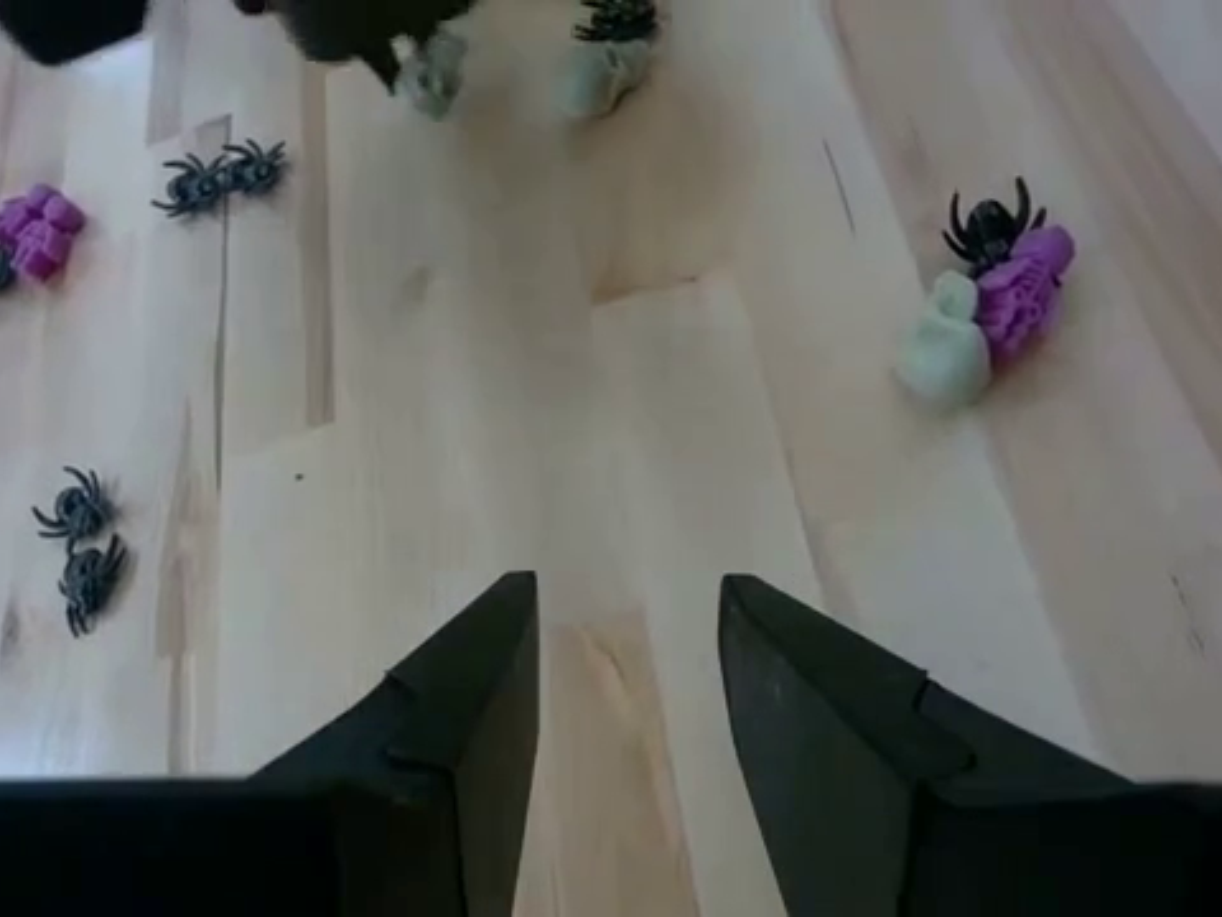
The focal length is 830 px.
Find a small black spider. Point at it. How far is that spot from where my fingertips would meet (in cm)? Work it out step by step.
Where the fingertips would meet: at (633, 609), depth ≈ 11.0 cm
Small black spider: at (82, 510), depth ≈ 27.9 cm
Ahead = object depth − fingertip depth = 27.9 − 11.0 = 16.9 cm
Right of the fingertips ≈ -17.2 cm
Down from the fingertips ≈ -0.4 cm
Distance = √(ahead² + right² + down²) = √(16.9² + (-17.2)² + (-0.4)²) = 24.1 cm
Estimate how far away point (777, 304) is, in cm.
22.8
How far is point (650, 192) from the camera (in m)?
0.255
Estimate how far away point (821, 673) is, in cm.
7.7
